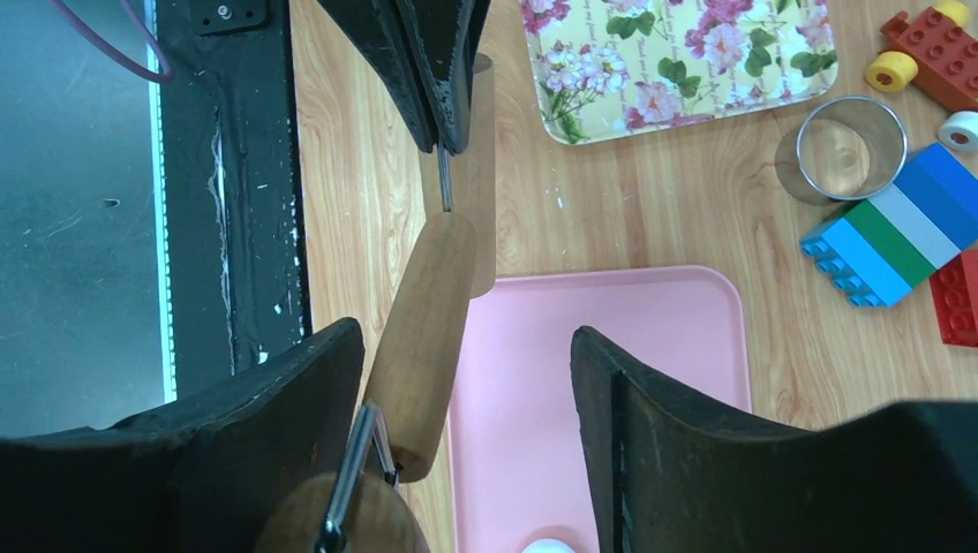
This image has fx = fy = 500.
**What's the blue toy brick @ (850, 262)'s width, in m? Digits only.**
0.034

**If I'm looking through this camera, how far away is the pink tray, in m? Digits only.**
0.371

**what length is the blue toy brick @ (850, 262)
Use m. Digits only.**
0.068

